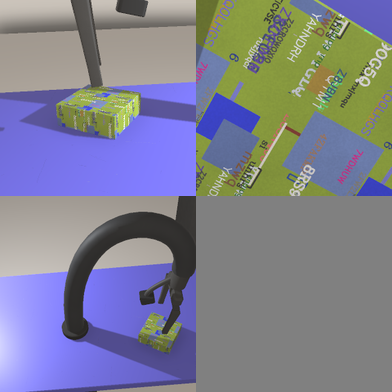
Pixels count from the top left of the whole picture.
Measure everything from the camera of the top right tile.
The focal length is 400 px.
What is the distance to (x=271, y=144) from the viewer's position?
0.142 metres

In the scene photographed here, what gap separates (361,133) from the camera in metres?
0.142

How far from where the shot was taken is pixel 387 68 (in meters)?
0.137

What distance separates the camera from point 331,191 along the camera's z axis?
146 mm

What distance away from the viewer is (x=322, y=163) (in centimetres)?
14.4
